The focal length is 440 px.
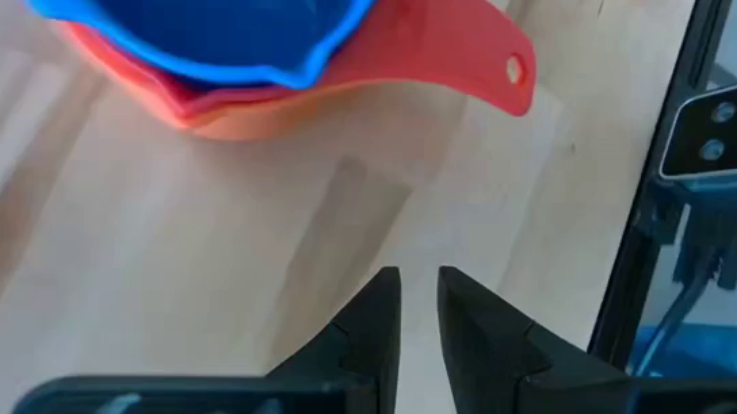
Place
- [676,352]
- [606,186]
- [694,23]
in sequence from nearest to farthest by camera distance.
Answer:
[676,352]
[606,186]
[694,23]

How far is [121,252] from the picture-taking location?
0.15m

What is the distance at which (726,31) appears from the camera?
0.23 m

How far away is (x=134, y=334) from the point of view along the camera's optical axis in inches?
5.83

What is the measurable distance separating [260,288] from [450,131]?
3.89 inches

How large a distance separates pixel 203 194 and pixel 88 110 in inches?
1.84

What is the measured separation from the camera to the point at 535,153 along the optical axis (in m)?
0.19

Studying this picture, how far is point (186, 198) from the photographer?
0.513 feet

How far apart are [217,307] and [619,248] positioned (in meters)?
0.18

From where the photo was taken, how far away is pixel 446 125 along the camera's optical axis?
184 millimetres

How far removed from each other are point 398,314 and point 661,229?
0.18 metres

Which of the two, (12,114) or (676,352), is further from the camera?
(676,352)

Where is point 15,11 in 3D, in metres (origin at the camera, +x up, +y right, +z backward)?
(0.065, -0.117, -0.150)

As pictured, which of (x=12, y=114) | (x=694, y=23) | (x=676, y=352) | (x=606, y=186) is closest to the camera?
(x=12, y=114)

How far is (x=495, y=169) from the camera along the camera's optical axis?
18.7 centimetres

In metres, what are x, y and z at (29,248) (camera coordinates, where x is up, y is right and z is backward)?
(-0.013, -0.109, -0.143)

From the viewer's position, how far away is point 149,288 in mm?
151

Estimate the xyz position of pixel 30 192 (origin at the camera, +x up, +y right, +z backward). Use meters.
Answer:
(0.005, -0.110, -0.145)

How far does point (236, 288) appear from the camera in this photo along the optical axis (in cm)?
15.7

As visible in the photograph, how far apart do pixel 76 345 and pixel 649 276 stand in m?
0.23

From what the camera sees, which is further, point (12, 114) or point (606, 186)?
point (606, 186)
